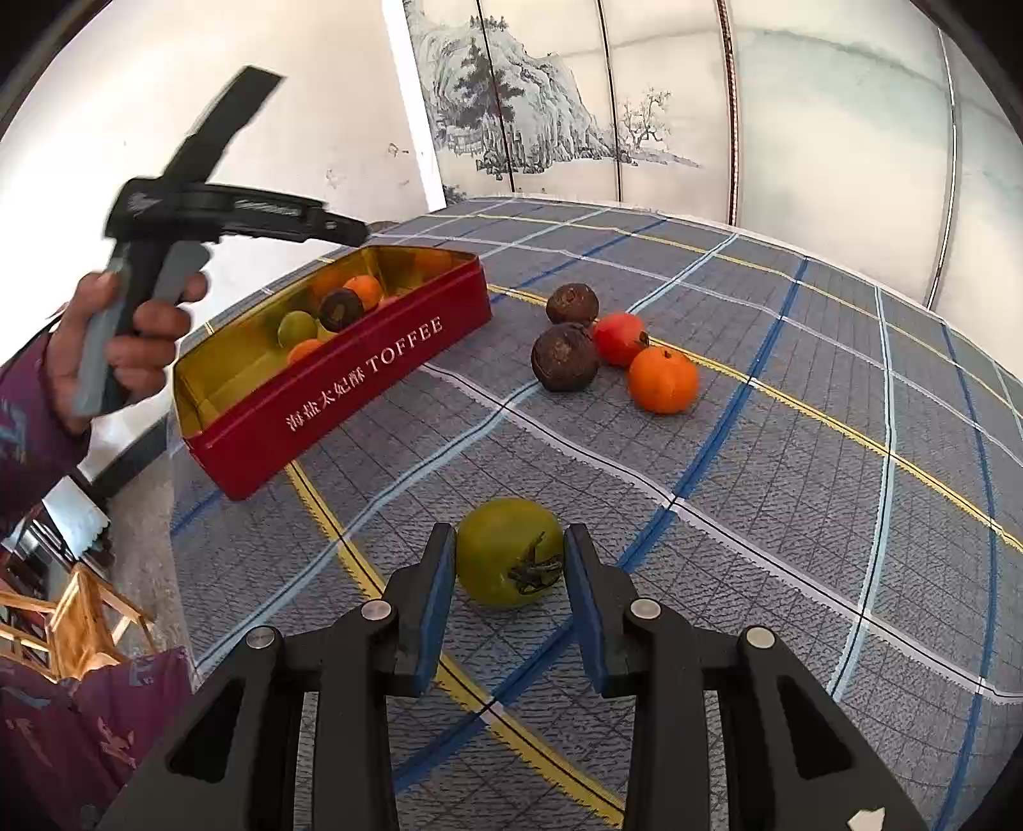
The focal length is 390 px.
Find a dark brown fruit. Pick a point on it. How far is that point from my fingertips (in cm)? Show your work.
Where the fingertips would meet: at (512, 543), depth ≈ 12.9 cm
Dark brown fruit: at (566, 362), depth ≈ 20.5 cm
Ahead = object depth - fingertip depth = 20.5 - 12.9 = 7.6 cm
Right of the fingertips ≈ 2.9 cm
Down from the fingertips ≈ -7.5 cm
Straight-line distance = sqrt(ahead^2 + right^2 + down^2) = sqrt(7.6^2 + 2.9^2 + (-7.5)^2) = 11.1 cm
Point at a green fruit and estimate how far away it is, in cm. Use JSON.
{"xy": [509, 549], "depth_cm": 11.0}
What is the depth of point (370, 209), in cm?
153.9
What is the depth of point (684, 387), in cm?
18.0
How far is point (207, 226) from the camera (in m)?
0.136
